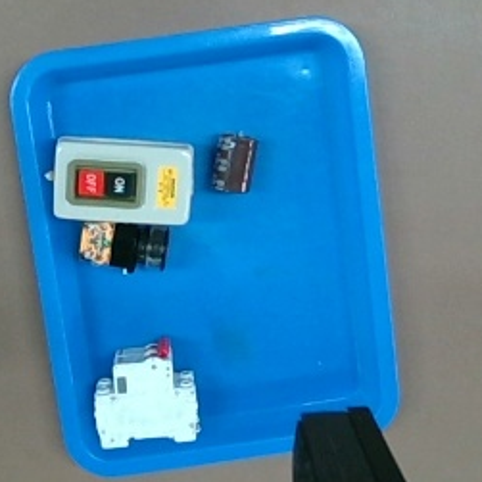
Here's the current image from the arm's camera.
the blue tray real width: 259mm
the blue tray camera range: 593mm
